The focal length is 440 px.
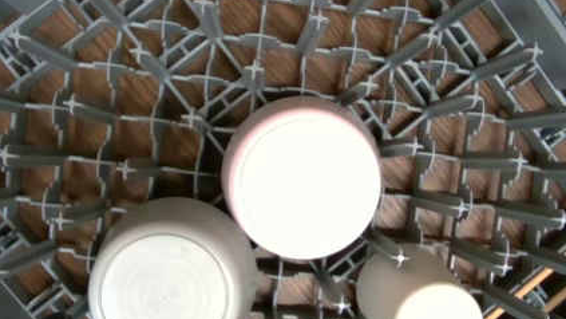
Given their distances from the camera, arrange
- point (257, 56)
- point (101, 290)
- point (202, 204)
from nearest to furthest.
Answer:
point (101, 290)
point (202, 204)
point (257, 56)

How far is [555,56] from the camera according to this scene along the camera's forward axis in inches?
14.02

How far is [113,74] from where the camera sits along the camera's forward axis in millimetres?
352

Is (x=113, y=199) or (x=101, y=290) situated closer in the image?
(x=101, y=290)

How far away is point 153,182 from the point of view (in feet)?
1.160

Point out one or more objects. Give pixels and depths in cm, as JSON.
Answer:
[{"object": "white dish", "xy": [301, 181], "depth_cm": 27.7}, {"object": "cup", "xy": [422, 310], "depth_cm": 26.6}, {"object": "grey bowl", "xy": [170, 286], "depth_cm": 27.5}]

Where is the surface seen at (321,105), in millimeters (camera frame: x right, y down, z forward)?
(25, -35, 286)

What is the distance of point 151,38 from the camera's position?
359mm

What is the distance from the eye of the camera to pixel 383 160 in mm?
376

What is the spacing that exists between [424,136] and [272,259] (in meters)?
0.166

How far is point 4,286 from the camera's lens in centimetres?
34.4

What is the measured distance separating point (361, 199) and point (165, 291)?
140 millimetres

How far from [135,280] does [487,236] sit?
0.298m

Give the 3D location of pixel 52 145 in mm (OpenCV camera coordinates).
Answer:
(-187, -11, 355)

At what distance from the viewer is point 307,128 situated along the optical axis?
27.5cm

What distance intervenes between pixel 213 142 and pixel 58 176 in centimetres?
12.7

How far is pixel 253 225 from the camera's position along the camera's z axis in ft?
0.916

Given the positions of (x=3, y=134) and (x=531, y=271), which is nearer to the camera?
(x=3, y=134)
